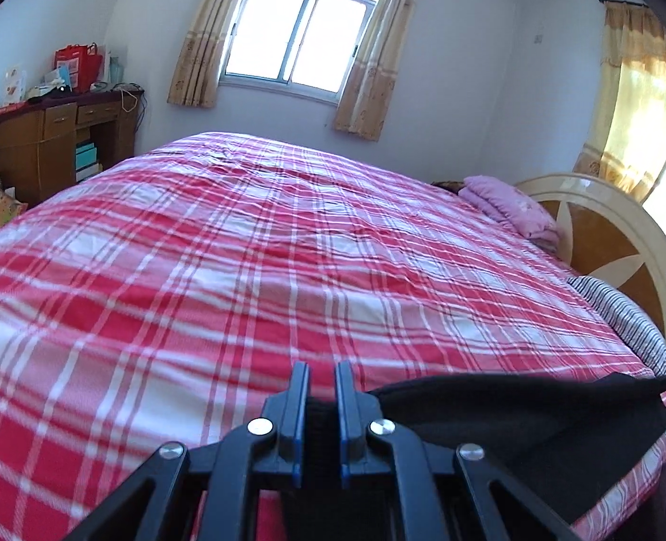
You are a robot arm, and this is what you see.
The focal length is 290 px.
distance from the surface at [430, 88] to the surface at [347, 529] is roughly 100.4 inches
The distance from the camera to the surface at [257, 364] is 8.0 inches.
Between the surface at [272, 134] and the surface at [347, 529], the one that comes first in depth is the surface at [347, 529].
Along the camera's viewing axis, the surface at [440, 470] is 2.4 inches out.
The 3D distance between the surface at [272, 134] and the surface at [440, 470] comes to 91.1 inches.
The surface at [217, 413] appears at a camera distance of 6.2 inches.
